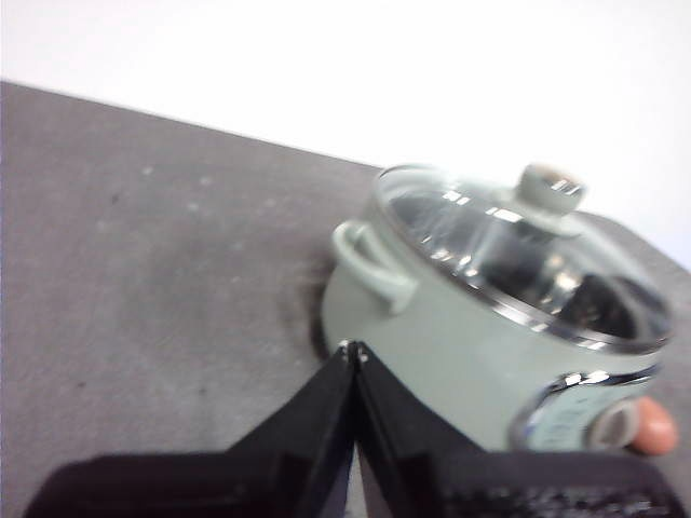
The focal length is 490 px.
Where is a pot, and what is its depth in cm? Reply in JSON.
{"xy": [514, 318], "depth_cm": 27.5}
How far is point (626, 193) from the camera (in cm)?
109.0
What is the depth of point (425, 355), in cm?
30.3
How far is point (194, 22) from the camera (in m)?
0.66
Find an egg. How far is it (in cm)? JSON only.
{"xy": [655, 437], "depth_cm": 42.7}
